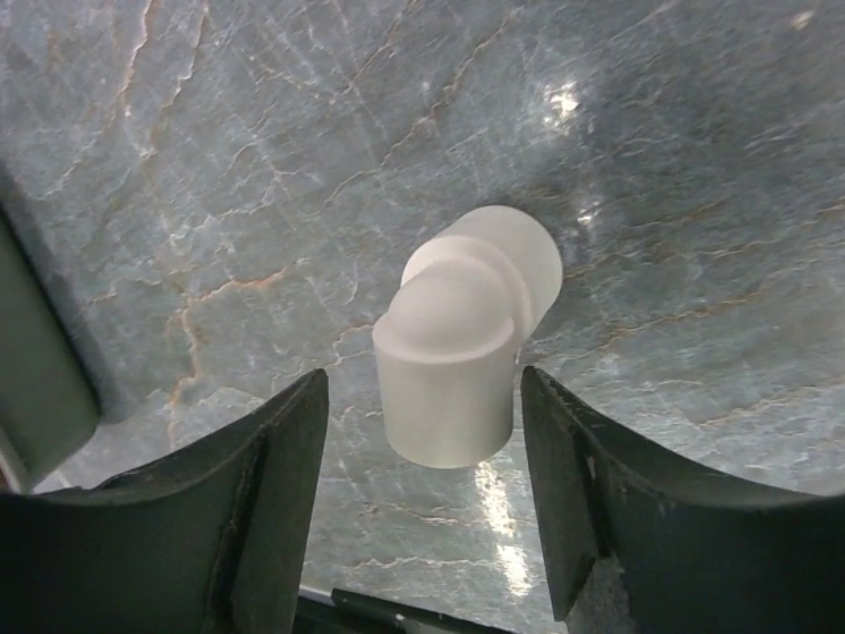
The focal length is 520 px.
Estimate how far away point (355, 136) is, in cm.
16.0
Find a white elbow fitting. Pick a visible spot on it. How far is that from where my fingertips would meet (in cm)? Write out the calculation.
Where the fingertips would meet: pixel (424, 383), depth: about 14.9 cm
White elbow fitting: pixel (482, 283), depth: about 11.9 cm
Ahead = object depth - fingertip depth = 11.9 - 14.9 = -3.0 cm
Right of the fingertips: about 1.4 cm
Down from the fingertips: about -2.7 cm
Total distance = sqrt(ahead^2 + right^2 + down^2) = sqrt((-3.0)^2 + 1.4^2 + (-2.7)^2) = 4.3 cm
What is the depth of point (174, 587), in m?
0.06
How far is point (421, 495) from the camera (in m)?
0.22
